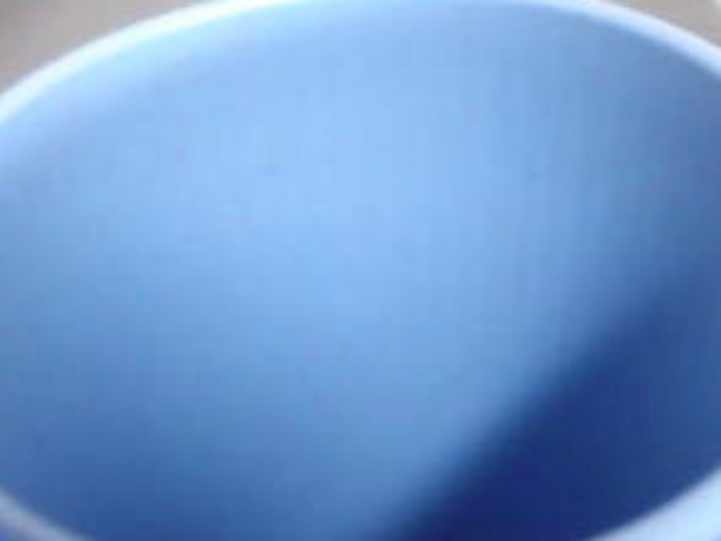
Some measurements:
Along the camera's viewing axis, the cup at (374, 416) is 138 millimetres out.
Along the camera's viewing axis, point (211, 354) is 125 millimetres out.
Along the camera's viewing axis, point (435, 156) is 119 millimetres out.
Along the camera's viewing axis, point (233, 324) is 125 millimetres out.
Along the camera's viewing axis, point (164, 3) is 381 millimetres out.
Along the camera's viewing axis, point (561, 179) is 114 millimetres out.
